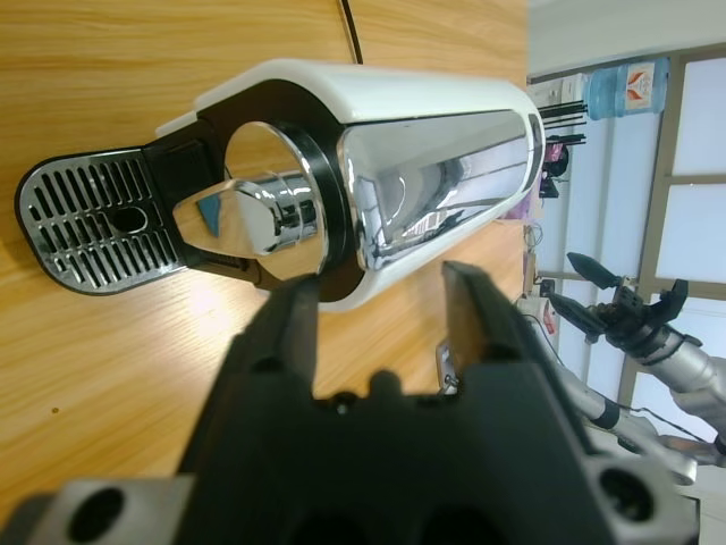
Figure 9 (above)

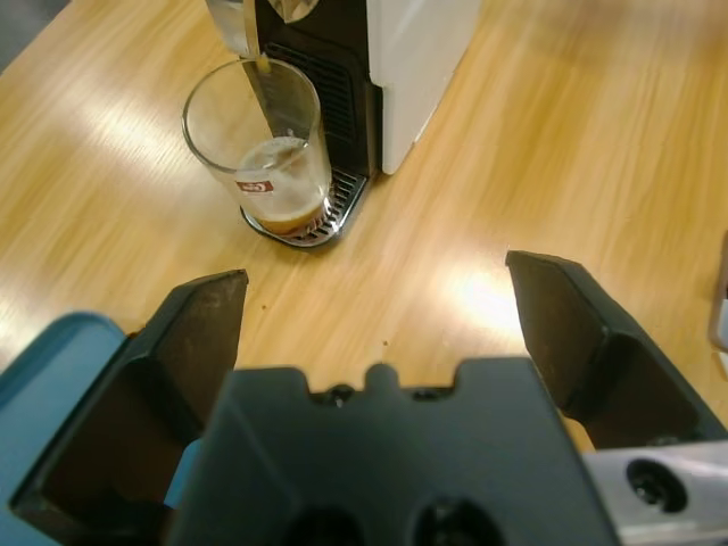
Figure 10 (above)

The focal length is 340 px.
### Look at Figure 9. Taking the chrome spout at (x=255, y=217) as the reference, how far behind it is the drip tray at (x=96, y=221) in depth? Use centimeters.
Seen from the camera, the drip tray at (x=96, y=221) lies further off than the chrome spout at (x=255, y=217) by about 7.7 cm.

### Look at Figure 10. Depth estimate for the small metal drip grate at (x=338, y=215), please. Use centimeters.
In camera coordinates, the small metal drip grate at (x=338, y=215) has a depth of 25.1 cm.

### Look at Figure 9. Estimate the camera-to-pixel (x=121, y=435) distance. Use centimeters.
Looking through the camera, pixel (x=121, y=435) is about 25.4 cm away.

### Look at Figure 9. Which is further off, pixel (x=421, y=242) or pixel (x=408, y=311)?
Ranking pixel (x=421, y=242) and pixel (x=408, y=311) by depth, the farther comes out as pixel (x=408, y=311).

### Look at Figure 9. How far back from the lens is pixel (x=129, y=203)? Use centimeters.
The camera sees pixel (x=129, y=203) at a depth of 21.4 cm.

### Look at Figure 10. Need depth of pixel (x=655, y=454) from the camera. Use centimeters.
Relative to the camera, pixel (x=655, y=454) sits at a depth of 4.8 cm.

